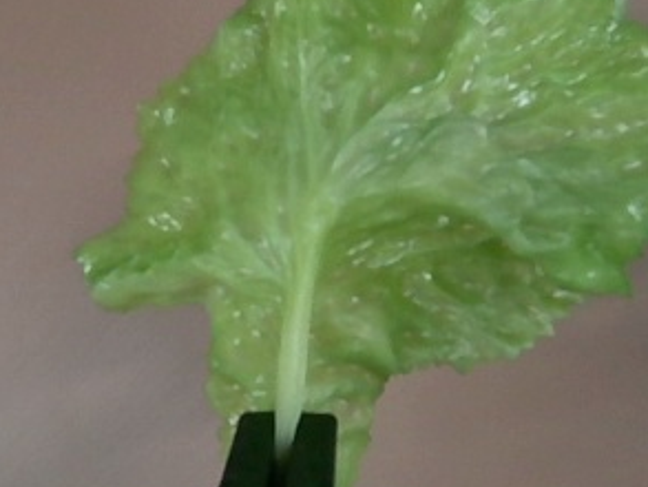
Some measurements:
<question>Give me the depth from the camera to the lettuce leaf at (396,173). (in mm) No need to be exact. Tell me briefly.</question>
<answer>165 millimetres or so.</answer>
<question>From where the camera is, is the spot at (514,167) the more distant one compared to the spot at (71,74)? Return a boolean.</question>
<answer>False</answer>
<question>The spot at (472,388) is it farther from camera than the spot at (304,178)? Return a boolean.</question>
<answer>True</answer>
